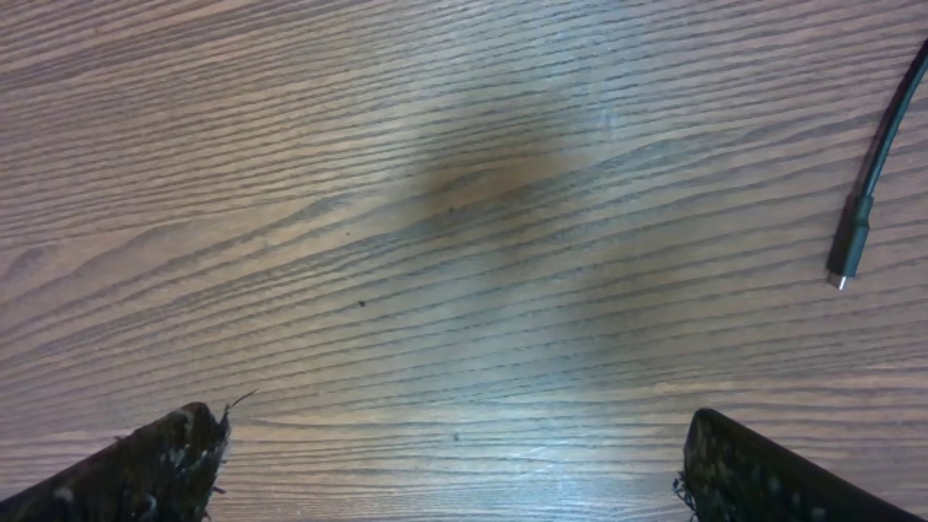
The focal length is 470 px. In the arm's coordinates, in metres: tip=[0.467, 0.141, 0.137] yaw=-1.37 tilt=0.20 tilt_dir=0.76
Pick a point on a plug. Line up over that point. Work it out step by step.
Plug: pixel (856, 239)
Where the gripper would land: (493, 257)
Gap right in the picture ≈ 0.157 m
Gap up in the picture ≈ 0.015 m
Picture right, in the arm's axes = (cos(yaw), sin(yaw)) = (cos(-1.37), sin(-1.37)) = (0.199, -0.980)
Picture up, in the arm's axes = (-sin(yaw), cos(yaw)) = (0.980, 0.199)
Move = gap right · picture right + gap up · picture up = 0.157 · (0.199, -0.980) + 0.015 · (0.980, 0.199) = (0.046, -0.151) m
Goal = tip + move = (0.467, 0.141) + (0.046, -0.151) = (0.513, -0.010) m
Distance to move = √(0.046² + (-0.151)²) = 0.158 m
Lined up before the move (within 0.02 m)? 0.158 ≥ 0.02, so no
